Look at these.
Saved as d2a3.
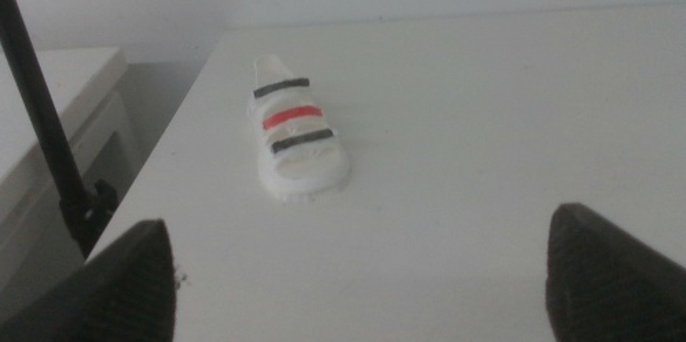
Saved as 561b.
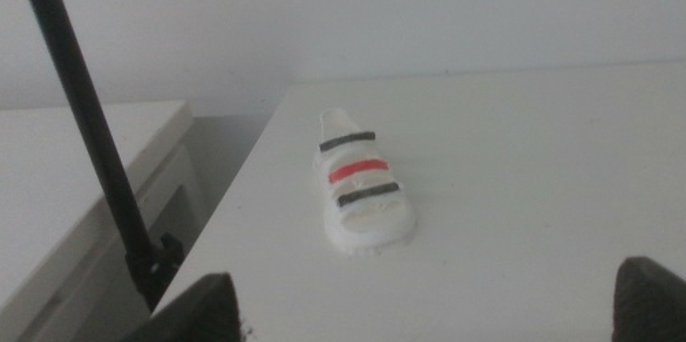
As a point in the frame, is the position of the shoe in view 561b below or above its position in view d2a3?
Below.
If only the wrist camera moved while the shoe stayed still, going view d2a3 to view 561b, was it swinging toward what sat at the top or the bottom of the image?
The top.
